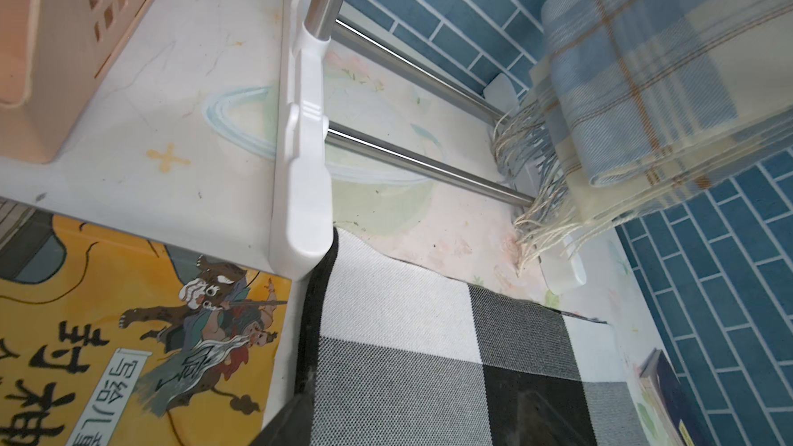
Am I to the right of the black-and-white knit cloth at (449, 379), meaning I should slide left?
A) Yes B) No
B) No
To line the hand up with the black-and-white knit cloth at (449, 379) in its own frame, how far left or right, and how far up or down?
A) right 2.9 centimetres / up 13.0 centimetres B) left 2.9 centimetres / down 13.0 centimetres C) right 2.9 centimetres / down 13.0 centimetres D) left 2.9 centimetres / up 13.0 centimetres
C) right 2.9 centimetres / down 13.0 centimetres
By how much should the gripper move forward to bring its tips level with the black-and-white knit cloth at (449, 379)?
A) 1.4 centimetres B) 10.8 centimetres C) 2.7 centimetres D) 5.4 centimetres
B) 10.8 centimetres
